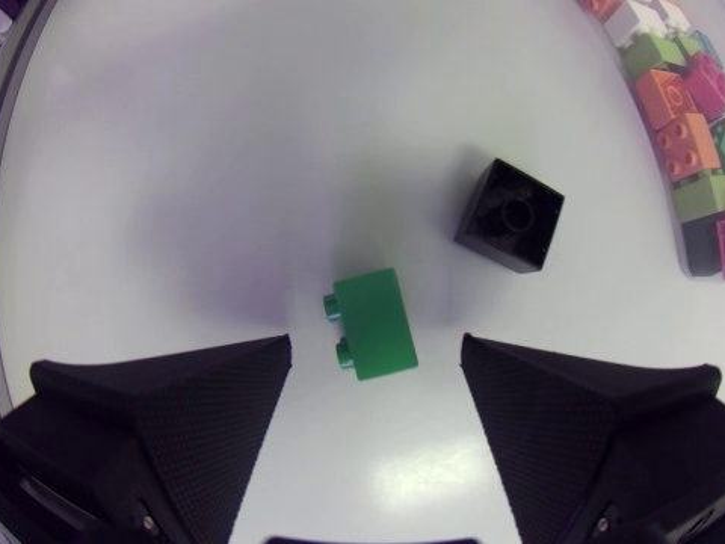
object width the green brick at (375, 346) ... 18 millimeters
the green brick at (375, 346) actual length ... 31 millimeters
